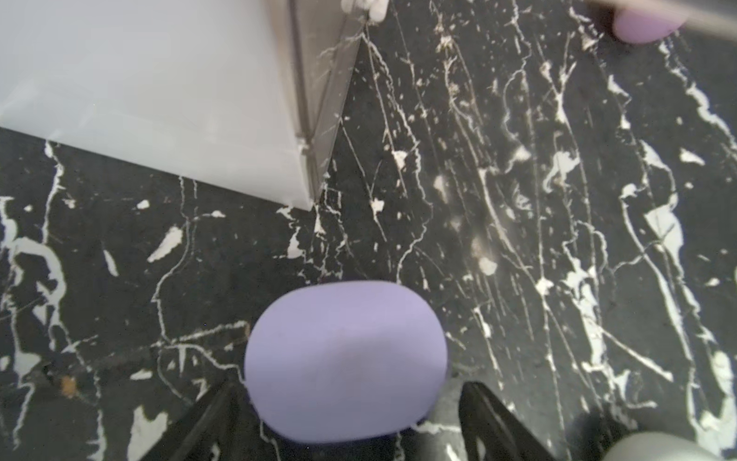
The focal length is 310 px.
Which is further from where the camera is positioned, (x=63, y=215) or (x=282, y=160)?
(x=63, y=215)

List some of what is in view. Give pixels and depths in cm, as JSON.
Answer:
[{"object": "white cabinet", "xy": [108, 46], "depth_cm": 5.6}]

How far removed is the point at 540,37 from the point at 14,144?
229 millimetres

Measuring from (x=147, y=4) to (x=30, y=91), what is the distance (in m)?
0.07

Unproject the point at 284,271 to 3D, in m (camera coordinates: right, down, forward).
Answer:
(-0.032, 0.014, 0.117)

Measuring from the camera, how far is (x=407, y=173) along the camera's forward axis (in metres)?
0.13

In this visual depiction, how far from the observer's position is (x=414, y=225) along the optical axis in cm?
12.6

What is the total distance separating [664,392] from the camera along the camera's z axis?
126mm

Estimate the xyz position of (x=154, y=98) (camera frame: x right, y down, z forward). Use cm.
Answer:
(-5.0, -2.9, 6.9)

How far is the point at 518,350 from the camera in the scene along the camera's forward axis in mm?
122

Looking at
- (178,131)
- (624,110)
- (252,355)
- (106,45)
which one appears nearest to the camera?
(106,45)

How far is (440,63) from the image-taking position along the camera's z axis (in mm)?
141

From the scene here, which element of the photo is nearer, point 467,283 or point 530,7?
point 467,283

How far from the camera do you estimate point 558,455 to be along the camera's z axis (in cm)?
11.7

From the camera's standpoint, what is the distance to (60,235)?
11.0 centimetres

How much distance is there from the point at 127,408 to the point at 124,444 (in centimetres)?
1.0

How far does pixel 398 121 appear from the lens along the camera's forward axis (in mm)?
133

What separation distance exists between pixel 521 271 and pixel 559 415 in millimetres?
50
